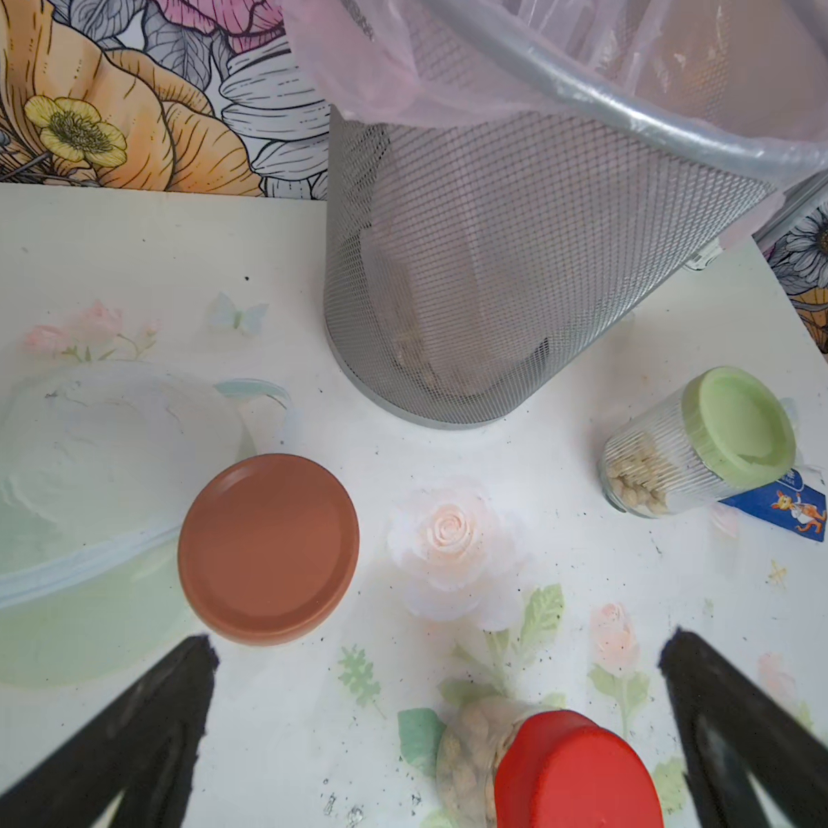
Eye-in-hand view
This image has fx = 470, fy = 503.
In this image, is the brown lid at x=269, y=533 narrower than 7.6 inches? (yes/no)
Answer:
yes
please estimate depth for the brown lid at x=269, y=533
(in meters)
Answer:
0.218
